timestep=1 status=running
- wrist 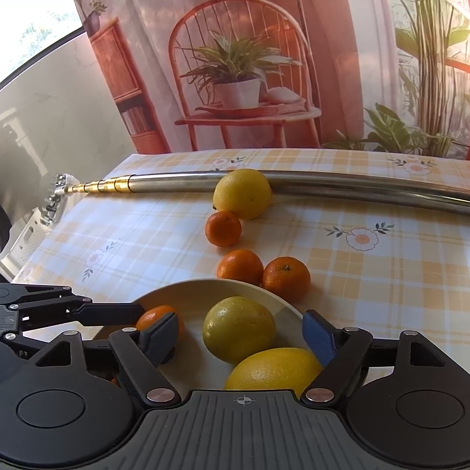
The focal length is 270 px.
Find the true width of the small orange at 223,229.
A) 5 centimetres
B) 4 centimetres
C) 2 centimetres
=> B) 4 centimetres
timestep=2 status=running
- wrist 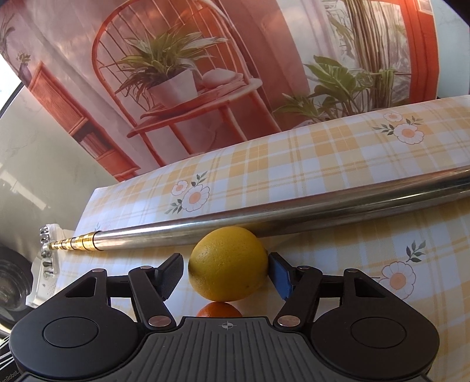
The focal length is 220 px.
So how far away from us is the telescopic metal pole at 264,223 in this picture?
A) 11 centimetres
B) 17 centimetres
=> B) 17 centimetres
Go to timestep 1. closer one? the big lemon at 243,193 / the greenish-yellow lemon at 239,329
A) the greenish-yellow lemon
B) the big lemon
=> A) the greenish-yellow lemon
